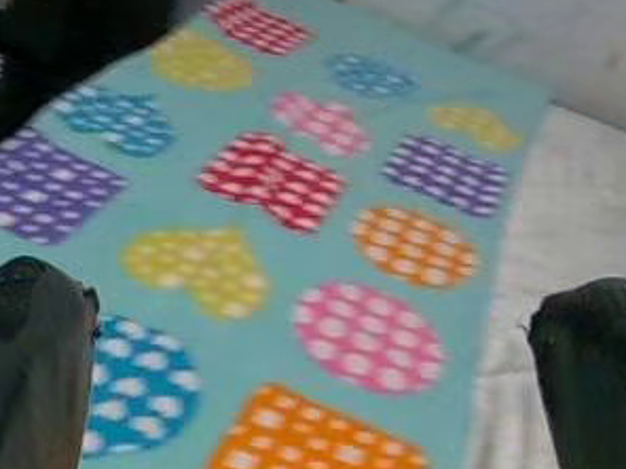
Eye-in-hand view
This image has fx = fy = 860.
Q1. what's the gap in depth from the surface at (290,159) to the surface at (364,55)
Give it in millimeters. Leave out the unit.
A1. 290

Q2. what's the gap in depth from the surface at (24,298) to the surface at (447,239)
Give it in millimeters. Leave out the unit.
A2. 780

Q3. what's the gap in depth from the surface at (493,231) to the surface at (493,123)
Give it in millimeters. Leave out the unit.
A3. 228

